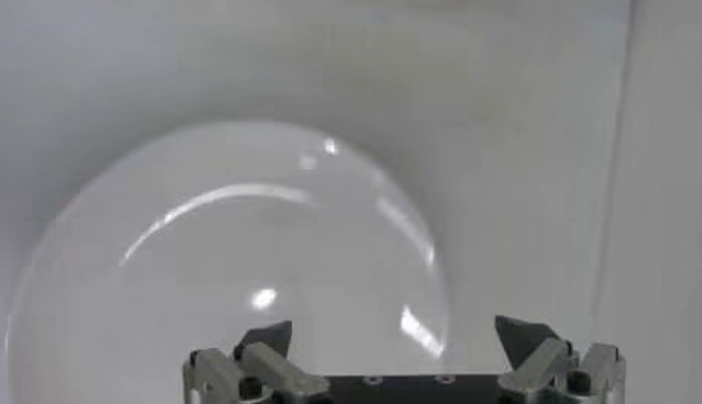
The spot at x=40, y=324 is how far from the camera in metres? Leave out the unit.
0.334

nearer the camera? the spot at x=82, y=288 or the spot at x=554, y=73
spot at x=82, y=288

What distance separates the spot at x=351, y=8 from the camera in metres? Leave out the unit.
0.419

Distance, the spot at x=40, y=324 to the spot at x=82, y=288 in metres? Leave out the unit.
0.033

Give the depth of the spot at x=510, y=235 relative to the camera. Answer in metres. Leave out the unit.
0.480

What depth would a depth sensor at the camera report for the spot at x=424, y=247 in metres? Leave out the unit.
0.435

